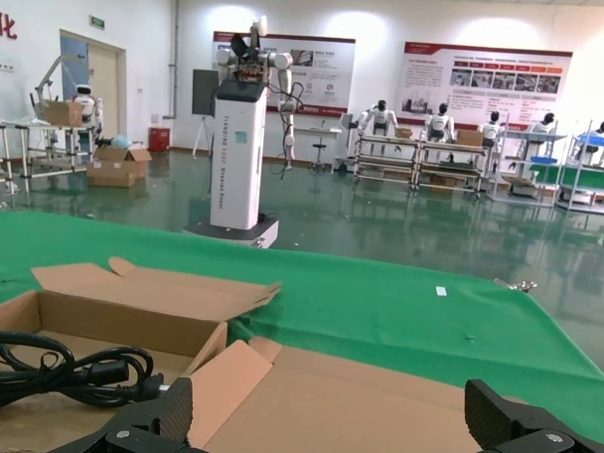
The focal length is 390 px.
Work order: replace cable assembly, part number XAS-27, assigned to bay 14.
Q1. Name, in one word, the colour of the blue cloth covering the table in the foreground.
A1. Green

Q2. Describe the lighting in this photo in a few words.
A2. Bright indoor lighting

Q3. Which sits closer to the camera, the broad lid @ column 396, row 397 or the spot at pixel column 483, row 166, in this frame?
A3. Weighing the broad lid @ column 396, row 397 against the spot at pixel column 483, row 166 for camera distance, the nearer is the broad lid @ column 396, row 397.

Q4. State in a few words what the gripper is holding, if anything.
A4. Nothing, it looks empty

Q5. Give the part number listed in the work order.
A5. The part number is XAS-27.

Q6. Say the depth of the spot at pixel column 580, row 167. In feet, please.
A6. Looking through the camera, the spot at pixel column 580, row 167 is about 16.3 feet away.

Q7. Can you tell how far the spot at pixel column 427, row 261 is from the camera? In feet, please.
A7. The spot at pixel column 427, row 261 sits 10.4 feet from the camera.

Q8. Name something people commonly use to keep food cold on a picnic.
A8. A cooler with ice packs

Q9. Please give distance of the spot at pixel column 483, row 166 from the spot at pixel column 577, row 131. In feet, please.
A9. The estimated distance from the spot at pixel column 577, row 131 to the spot at pixel column 483, row 166 is 5.6 feet.

